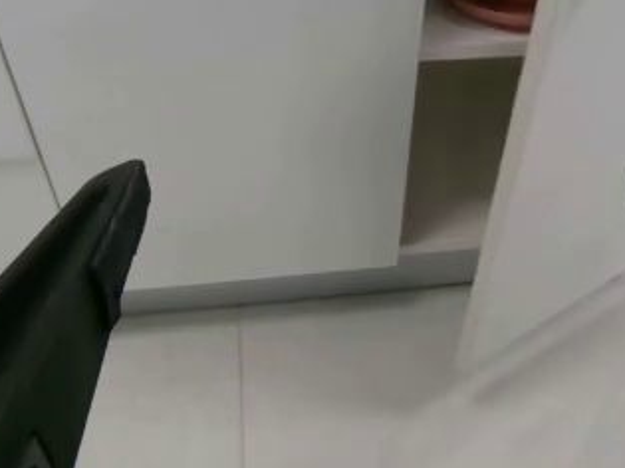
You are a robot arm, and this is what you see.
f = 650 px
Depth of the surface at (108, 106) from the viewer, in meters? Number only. 0.651
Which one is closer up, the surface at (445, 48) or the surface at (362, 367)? surface at (445, 48)
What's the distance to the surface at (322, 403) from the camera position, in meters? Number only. 0.823
